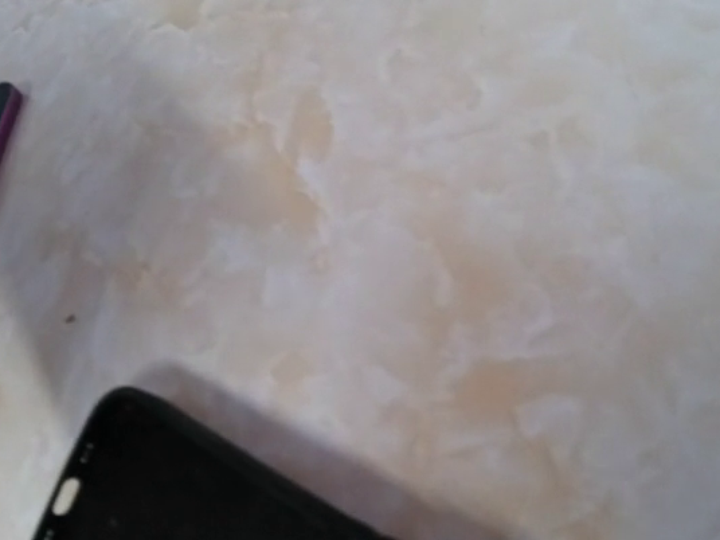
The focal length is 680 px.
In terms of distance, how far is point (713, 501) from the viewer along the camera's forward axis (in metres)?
0.108

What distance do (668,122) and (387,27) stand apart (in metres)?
0.091

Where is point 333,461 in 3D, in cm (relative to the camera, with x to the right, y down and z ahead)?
(-0.6, 4.2, 14.9)

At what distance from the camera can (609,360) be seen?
12.8cm

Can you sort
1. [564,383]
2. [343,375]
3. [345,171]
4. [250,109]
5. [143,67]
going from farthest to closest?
[143,67]
[250,109]
[345,171]
[343,375]
[564,383]

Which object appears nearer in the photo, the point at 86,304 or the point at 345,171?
the point at 345,171

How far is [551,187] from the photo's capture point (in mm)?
149

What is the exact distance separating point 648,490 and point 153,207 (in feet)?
0.553

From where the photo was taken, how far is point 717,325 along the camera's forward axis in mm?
120

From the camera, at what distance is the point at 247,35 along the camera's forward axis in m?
0.231

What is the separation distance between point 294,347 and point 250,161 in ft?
0.212

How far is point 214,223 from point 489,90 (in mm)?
87

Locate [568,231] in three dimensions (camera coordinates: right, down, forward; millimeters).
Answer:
(45, -8, 143)

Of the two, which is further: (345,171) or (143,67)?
(143,67)

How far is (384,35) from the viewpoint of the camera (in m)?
0.196

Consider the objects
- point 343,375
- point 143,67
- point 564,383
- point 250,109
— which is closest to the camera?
point 564,383

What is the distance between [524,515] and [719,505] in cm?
3.6

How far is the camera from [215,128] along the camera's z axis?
0.715 feet

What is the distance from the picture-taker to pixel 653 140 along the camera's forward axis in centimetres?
14.1

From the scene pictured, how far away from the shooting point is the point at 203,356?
0.181 m

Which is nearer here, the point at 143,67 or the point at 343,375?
the point at 343,375

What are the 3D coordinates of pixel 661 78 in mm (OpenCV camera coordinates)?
(69, -44, 146)

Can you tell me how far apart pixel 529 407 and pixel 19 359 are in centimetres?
17.9
